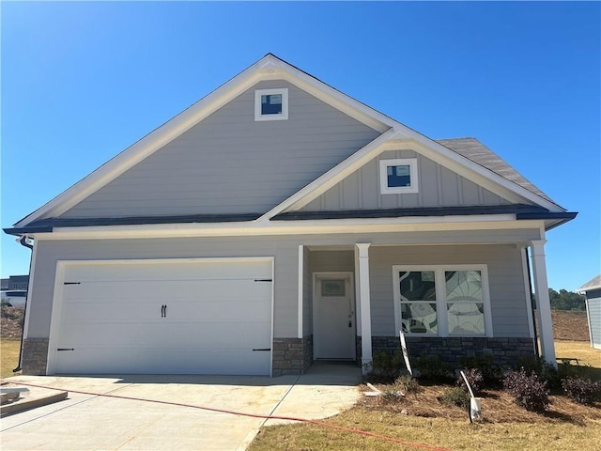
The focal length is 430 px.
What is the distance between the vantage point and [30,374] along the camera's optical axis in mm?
9391

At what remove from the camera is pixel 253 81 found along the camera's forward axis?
1078 cm

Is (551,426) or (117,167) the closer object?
(551,426)

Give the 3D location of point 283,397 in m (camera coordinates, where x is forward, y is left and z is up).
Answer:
(6.88, 0.28, -2.75)

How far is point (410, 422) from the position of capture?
5.48 metres

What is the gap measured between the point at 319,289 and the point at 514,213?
17.1ft

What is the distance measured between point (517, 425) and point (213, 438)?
375cm

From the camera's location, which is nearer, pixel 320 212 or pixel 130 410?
pixel 130 410

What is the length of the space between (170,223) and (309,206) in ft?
10.2

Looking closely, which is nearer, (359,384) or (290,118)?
(359,384)

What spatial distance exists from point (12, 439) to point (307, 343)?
19.4 ft

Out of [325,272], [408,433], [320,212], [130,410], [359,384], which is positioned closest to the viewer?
[408,433]

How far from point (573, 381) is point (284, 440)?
4974 mm

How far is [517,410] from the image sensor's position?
599 centimetres

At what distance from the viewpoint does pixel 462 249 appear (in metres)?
10.3

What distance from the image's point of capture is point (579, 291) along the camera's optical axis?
19.2 m

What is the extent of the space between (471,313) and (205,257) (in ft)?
20.5

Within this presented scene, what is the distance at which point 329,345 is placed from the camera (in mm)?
11438

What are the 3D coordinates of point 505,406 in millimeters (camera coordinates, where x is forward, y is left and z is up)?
(6133, -2915, -2568)

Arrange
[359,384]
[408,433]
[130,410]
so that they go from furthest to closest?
[359,384]
[130,410]
[408,433]

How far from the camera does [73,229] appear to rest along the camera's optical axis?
9828 mm

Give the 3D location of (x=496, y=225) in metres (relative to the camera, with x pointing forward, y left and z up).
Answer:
(8.83, -4.00, -0.01)

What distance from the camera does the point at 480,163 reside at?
11.2m
